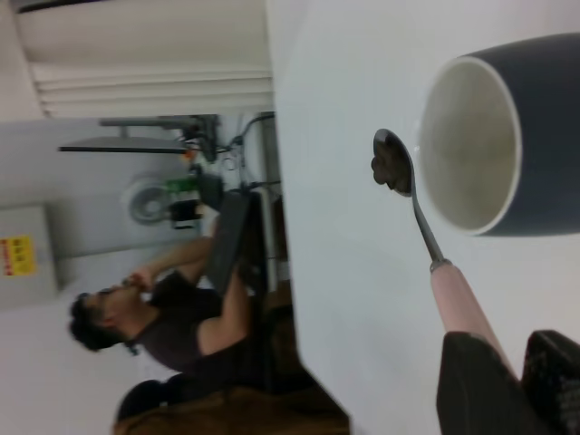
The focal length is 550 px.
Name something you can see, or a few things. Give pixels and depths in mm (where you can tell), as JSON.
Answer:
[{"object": "yellow sign", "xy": [18, 256], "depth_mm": 2825}, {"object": "spoon", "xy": [408, 194]}, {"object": "person", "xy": [173, 327], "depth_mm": 1946}]

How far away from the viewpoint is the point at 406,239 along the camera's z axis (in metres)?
0.49

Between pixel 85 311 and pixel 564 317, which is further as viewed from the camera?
pixel 85 311

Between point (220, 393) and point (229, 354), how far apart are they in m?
0.21

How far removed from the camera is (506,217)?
0.23 metres

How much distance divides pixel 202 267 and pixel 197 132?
0.53 meters

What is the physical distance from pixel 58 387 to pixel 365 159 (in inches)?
113.75

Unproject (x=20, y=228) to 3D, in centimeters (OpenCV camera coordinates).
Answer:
(-133.4, 3.1, 280.3)

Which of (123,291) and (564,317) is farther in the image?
(123,291)

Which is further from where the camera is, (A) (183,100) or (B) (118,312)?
(B) (118,312)

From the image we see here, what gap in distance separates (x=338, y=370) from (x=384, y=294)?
0.21m

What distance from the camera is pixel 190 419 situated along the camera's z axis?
2.00m

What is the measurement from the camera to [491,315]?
1.281ft

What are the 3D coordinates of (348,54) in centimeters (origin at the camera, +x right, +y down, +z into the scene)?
(6.4, -17.0, 56.1)

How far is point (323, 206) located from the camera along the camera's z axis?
0.69 metres

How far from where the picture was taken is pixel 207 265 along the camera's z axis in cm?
156.1

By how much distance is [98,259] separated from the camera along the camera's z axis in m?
3.02

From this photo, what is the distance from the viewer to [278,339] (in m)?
1.96
